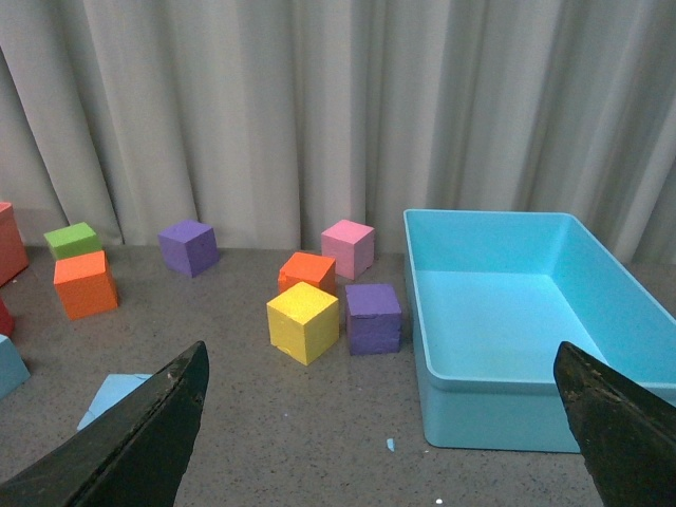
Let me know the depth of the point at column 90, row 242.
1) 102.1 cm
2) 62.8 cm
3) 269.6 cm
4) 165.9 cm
2
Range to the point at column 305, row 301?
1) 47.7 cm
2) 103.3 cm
1
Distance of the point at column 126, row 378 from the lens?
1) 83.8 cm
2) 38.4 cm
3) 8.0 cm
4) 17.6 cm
2
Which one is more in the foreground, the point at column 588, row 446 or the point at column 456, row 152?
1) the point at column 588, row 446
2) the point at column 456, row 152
1
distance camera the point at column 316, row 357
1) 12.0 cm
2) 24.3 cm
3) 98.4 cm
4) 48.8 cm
4
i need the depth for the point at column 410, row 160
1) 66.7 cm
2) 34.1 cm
1
